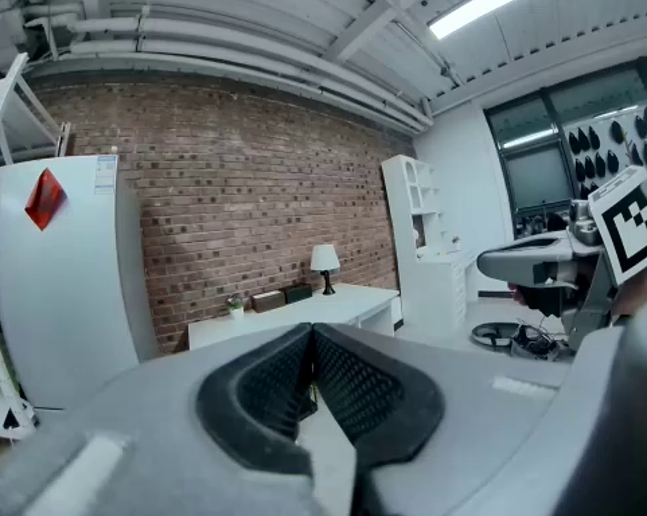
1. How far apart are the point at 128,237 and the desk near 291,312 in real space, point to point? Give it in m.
0.96 m
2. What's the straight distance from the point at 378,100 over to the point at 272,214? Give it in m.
1.90 m
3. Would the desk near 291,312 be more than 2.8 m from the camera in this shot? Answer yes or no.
No
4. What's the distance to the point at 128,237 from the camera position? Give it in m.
0.64 m
